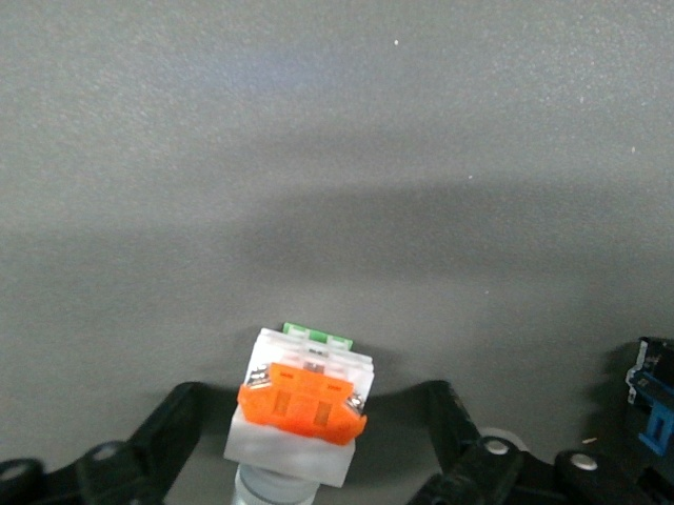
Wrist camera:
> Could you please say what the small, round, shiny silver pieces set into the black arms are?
Screw or bolt heads
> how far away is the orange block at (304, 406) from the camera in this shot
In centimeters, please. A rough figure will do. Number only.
11
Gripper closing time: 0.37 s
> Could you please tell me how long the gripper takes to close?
The gripper takes 0.37 s to close.
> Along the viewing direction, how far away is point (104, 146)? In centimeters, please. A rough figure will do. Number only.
13
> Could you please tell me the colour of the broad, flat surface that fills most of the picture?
Grey
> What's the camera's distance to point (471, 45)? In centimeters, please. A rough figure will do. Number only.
12
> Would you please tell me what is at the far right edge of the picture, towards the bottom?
It is a black and blue object, partly cut off by the edge of the picture.
